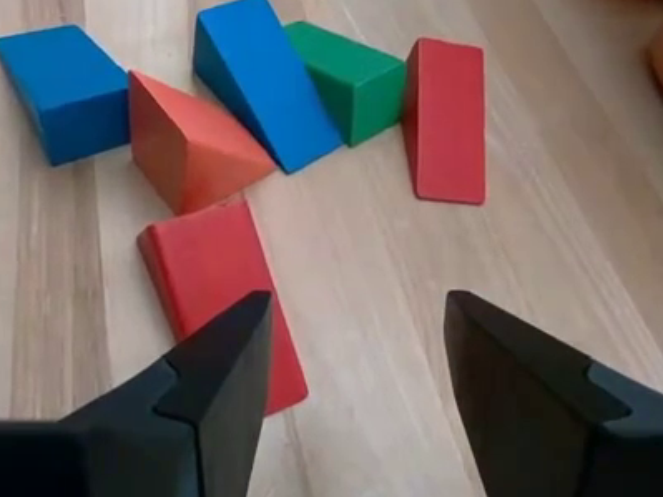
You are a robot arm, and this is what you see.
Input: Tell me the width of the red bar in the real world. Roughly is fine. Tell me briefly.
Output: About 3 cm across.
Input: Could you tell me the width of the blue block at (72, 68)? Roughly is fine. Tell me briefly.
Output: Maybe 3 cm.
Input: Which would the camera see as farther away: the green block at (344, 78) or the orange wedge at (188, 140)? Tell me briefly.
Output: That's the green block.
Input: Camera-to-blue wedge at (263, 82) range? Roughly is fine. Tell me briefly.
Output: That's 19 cm.
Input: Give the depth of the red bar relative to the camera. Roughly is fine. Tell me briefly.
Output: 21 cm or so.
